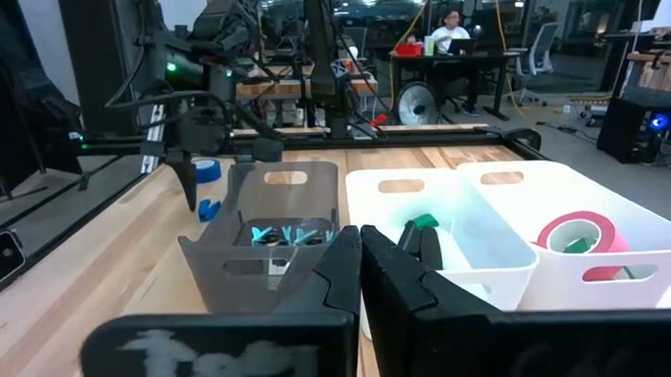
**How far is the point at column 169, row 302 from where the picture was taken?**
around 13.0in

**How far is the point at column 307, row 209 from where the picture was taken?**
around 18.6in

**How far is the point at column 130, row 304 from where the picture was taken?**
around 12.9in

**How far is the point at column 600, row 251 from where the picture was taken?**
around 11.0in

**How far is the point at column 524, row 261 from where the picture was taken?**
around 10.3in

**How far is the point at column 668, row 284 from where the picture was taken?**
around 10.6in

